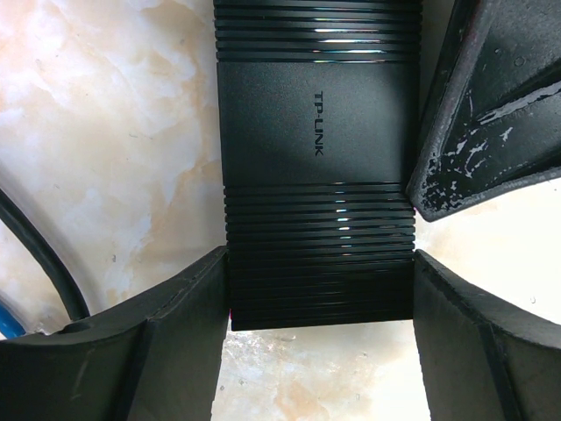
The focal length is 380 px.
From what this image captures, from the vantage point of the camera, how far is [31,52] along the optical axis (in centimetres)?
14.1

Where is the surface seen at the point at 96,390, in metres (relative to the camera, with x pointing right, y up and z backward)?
(-0.030, -0.029, -0.064)

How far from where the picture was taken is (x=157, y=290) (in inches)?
4.07

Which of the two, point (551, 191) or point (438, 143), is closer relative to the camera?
point (438, 143)

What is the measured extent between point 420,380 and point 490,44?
14.5cm

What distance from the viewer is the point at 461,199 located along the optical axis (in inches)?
4.51

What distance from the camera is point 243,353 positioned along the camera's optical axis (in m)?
0.165

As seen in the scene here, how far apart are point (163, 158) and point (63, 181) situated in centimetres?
3.8

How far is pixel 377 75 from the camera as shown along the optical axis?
4.67 inches

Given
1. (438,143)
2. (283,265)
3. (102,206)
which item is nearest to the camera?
(438,143)

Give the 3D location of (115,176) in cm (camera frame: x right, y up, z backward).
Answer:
(-6.2, 1.3, -15.0)

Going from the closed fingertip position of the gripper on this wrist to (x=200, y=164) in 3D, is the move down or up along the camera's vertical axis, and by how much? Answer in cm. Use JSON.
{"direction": "up", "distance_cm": 3.7}

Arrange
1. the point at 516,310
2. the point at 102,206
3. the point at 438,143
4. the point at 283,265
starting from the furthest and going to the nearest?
the point at 102,206 → the point at 283,265 → the point at 438,143 → the point at 516,310

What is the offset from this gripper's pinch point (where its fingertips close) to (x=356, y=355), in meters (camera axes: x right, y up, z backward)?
(0.018, -0.045, -0.017)

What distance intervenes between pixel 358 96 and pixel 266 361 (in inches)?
4.58

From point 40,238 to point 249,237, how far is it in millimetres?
80

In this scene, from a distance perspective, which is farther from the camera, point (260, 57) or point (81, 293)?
point (81, 293)

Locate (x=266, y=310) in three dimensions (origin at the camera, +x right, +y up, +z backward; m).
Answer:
(-0.004, -0.034, -0.131)

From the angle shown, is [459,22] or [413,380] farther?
[413,380]

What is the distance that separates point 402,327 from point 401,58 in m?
0.112

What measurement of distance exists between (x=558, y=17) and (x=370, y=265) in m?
0.087

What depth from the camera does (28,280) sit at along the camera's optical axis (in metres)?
0.157

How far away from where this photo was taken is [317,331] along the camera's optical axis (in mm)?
163

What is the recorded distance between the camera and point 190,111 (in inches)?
5.74

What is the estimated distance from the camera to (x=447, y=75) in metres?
0.101

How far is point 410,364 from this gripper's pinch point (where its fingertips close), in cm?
7.0

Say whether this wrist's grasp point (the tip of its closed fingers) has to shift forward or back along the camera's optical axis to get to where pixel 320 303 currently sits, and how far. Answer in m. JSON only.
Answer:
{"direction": "back", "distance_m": 0.018}
